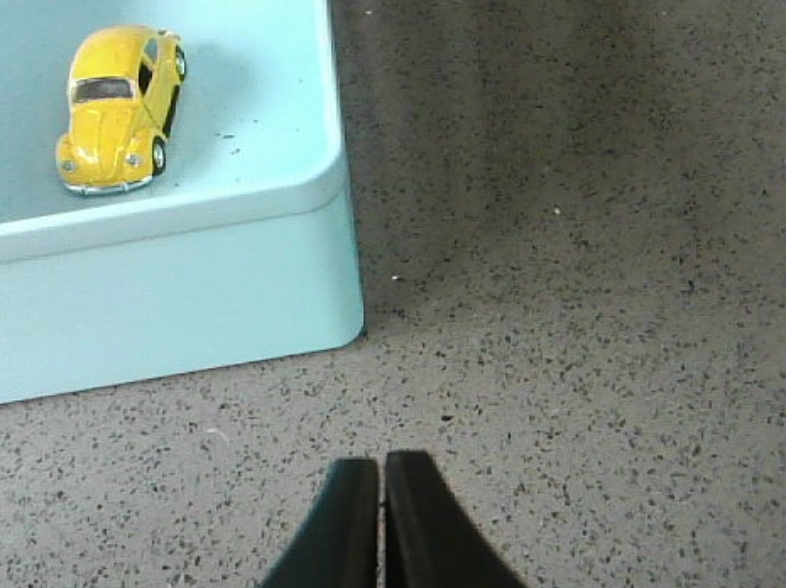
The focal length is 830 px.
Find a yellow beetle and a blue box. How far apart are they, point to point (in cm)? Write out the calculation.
Yellow beetle: pixel (127, 71), depth ~ 39.2 cm
Blue box: pixel (12, 288), depth ~ 26.8 cm
Difference in the image plane ~ 10.3 cm
Depth difference = 39.2 - 26.8 = 12.4 cm
Total distance = sqrt(difference in the image plane**2 + depth difference**2) = sqrt(10.3**2 + 12.4**2) = 16.1 cm
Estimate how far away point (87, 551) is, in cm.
29.2
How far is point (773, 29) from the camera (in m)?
0.408
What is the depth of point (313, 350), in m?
0.322
